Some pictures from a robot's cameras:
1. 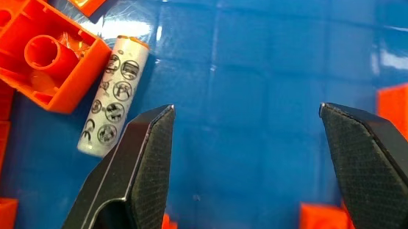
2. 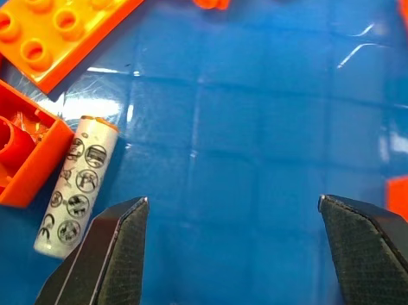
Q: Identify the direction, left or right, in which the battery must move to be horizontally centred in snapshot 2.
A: right
